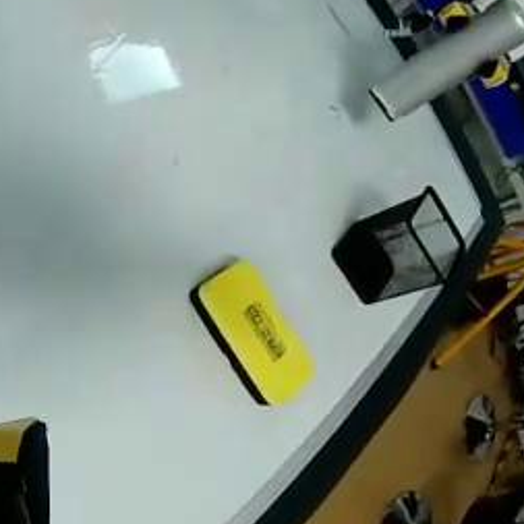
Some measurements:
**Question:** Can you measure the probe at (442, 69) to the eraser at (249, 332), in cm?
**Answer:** 31.1 cm

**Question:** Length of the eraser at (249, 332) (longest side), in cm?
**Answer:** 11.4 cm

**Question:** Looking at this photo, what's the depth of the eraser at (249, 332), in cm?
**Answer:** 31.1 cm

